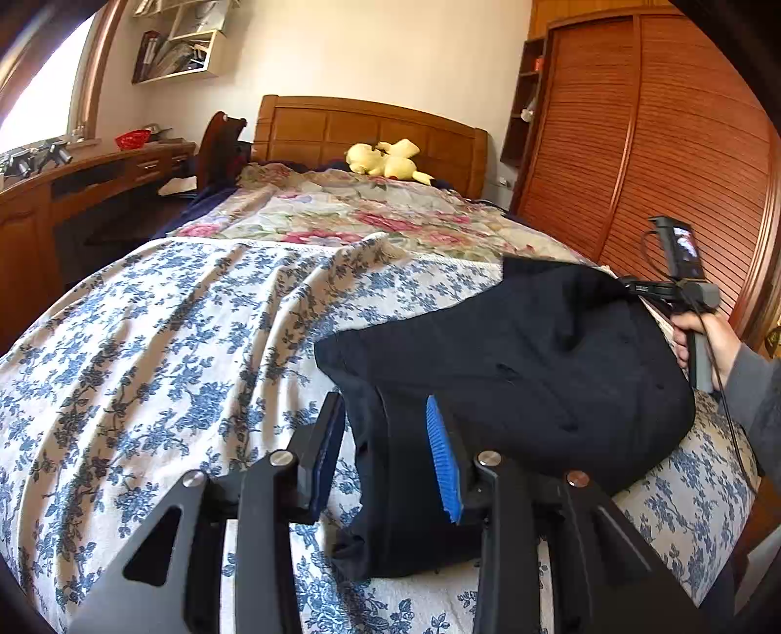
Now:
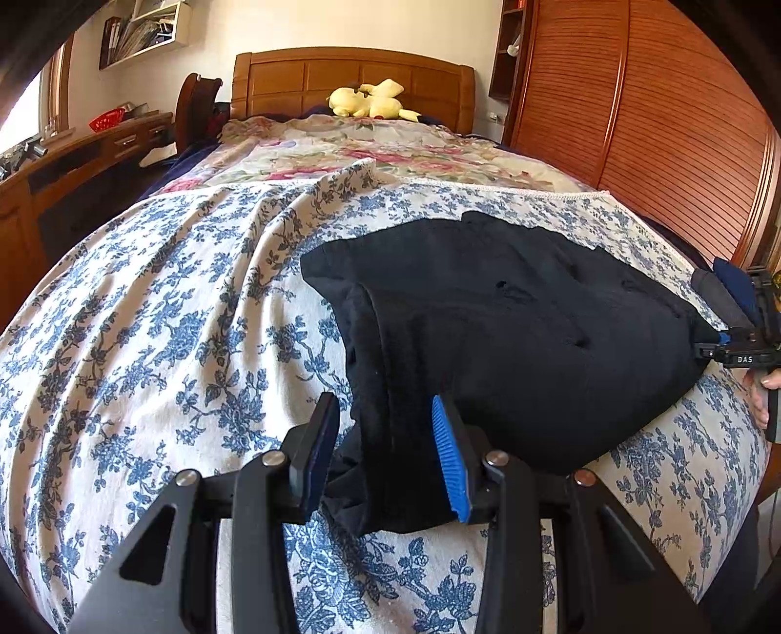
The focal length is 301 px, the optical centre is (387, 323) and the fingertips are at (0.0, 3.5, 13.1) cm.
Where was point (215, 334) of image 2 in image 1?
[236, 412]
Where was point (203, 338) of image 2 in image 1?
[225, 414]
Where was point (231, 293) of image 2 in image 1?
[250, 370]
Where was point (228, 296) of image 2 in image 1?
[247, 373]
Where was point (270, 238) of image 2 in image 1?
[286, 317]
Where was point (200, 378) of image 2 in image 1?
[223, 453]
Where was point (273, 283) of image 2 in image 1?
[289, 364]
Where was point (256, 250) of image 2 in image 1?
[274, 328]
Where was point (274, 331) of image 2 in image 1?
[290, 416]
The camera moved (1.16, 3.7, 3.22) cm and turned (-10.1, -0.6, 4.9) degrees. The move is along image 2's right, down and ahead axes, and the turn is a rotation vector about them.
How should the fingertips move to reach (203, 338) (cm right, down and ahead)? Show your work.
In image 1: (225, 414)
Lens distortion: too large to triangulate
Estimated depth ≈ 19.8 cm
Right of the camera ≈ -14.0 cm
Down from the camera ≈ 1.1 cm
Offset = (right, down, depth) − fingertips = (-14.0, 1.1, 19.8) − (0.0, 3.5, 13.1) = (-14.0, -2.4, 6.7) cm
Is that point where the fingertips would close? no
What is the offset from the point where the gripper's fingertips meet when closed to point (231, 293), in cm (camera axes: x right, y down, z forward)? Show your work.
In image 1: (250, 370)
Lens distortion: too large to triangulate
Estimated depth ≈ 24.4 cm
Right of the camera ≈ -14.1 cm
Down from the camera ≈ -2.7 cm
Offset = (right, down, depth) − fingertips = (-14.1, -2.7, 24.4) − (0.0, 3.5, 13.1) = (-14.1, -6.2, 11.3) cm
Is that point where the fingertips would close? no
